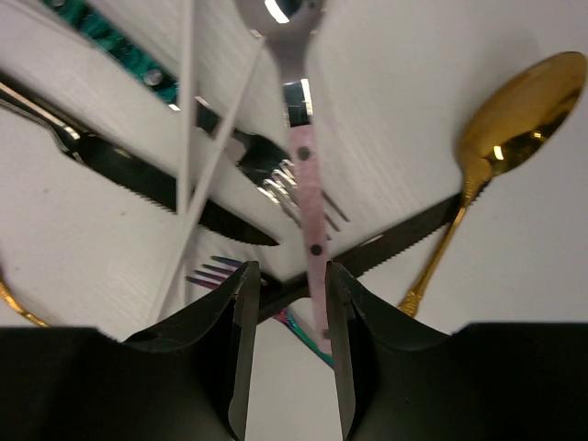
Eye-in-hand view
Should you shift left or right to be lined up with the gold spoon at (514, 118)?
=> right
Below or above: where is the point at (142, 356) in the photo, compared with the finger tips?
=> below
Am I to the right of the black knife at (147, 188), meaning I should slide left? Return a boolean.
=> true
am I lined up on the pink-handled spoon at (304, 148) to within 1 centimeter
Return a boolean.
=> false
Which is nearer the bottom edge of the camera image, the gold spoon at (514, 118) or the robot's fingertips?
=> the robot's fingertips
